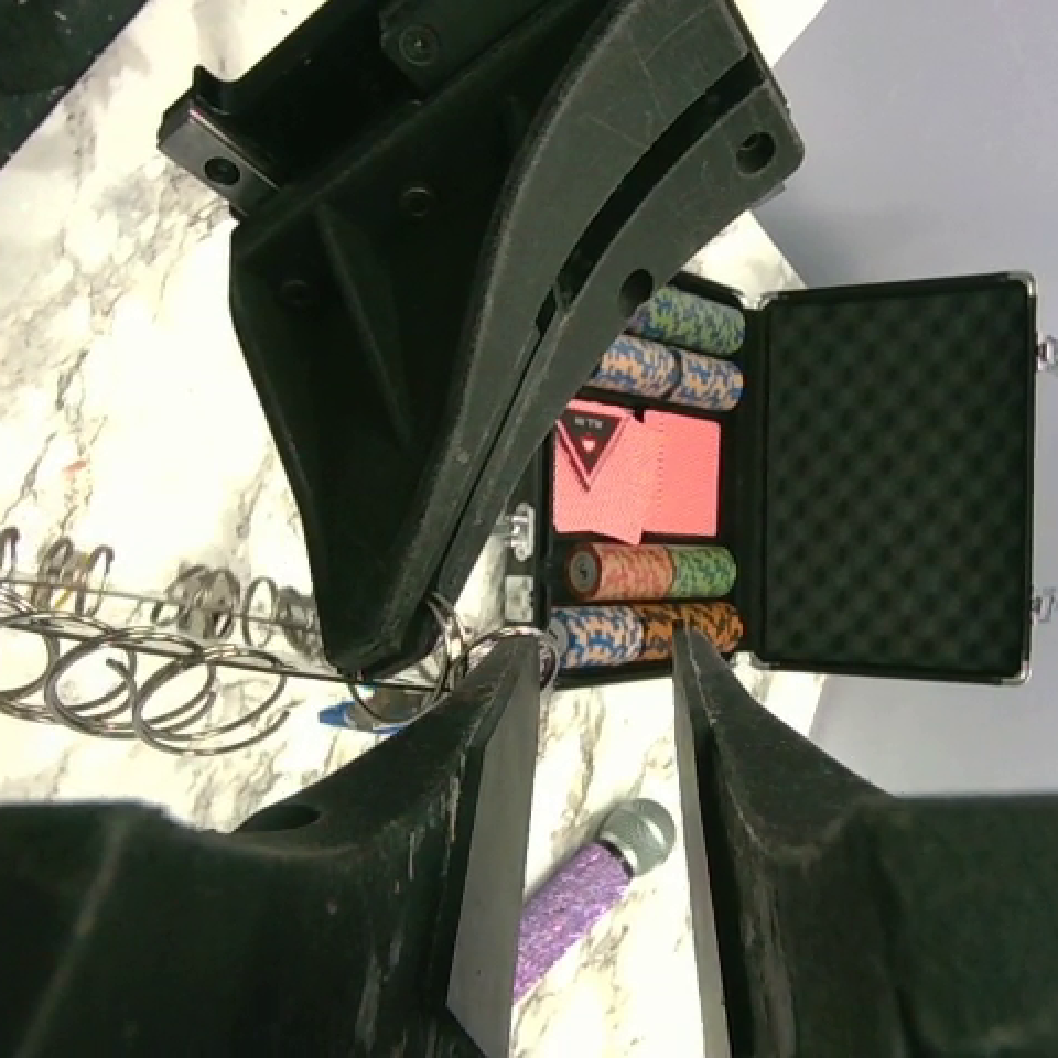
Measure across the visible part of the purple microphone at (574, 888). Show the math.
Real size ≈ 4.0 cm
Edge pixels: (558, 872), (601, 915)
Size in the image = sqrt((601 - 558)^2 + (915 - 872)^2) = 61 px
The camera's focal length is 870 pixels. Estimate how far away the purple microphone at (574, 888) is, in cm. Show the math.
Depth = focal length * real size / size in the image = 870 * 4.0 / 61 = 57.0 cm
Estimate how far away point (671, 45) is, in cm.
13.2
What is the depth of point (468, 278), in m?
0.147
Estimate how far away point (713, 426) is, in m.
0.676
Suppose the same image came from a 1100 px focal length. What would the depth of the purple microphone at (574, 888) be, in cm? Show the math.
Depth = focal length * real size / size in the image = 1100 * 4.0 / 61 = 72.1 cm
